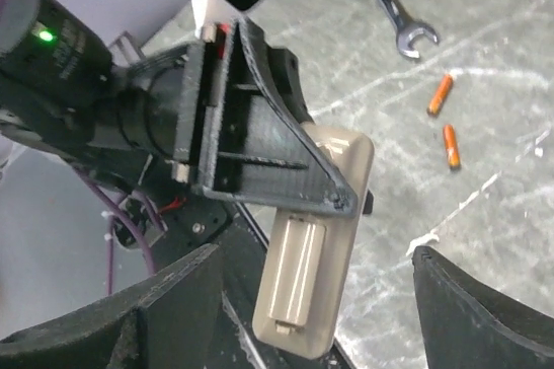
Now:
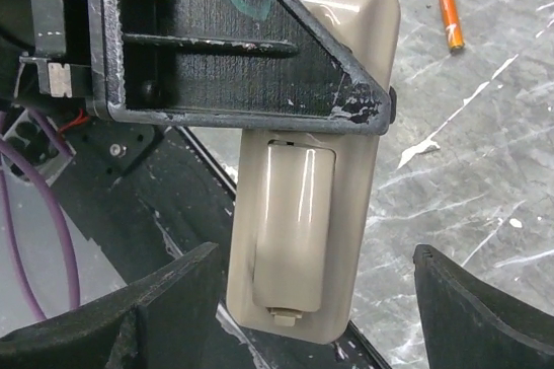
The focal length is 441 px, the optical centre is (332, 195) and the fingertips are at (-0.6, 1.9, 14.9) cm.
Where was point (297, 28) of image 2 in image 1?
[308, 155]
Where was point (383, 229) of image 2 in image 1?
[392, 302]
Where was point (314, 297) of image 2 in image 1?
[303, 314]
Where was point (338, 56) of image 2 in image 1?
[329, 171]
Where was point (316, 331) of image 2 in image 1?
[306, 347]
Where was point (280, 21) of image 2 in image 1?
[300, 151]
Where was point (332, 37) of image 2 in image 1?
[327, 161]
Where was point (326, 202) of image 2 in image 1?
[318, 256]
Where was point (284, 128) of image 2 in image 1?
[296, 209]
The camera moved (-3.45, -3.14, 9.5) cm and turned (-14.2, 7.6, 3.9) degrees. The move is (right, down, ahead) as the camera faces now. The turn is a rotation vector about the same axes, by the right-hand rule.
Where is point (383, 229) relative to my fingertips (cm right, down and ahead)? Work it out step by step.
Match in image 1: (392, 302)
Lens distortion: small
Corrected for the turn = (392, 302) rotated by (14.2, -7.6, -3.9) degrees = (335, 188)
Parallax in x = 335 - 383 = -48 px
Pixels from centre = 335 - 332 = 3 px
Depth = (focal length * move right - pixels from centre * move ahead) / parallax = (441 * (-3.45) - 3 * 9.5) / (-48) = (-1521.45 - 28.5) / (-48) = -1549.95 / (-48) = 32.3 cm
Right of the camera = (x - centre x) * depth / focal length = (383 - 332) * 32.3 / 441 = 3.7 cm
Down from the camera = (y - centre y) * depth / focal length = (229 - 195) * 32.3 / 441 = 2.5 cm
From the fingertips = (right, down, depth) - fingertips = (3.7, 2.5, 32.3) - (-0.6, 1.9, 14.9) = (4.3, 0.6, 17.4) cm
Between the fingers? no
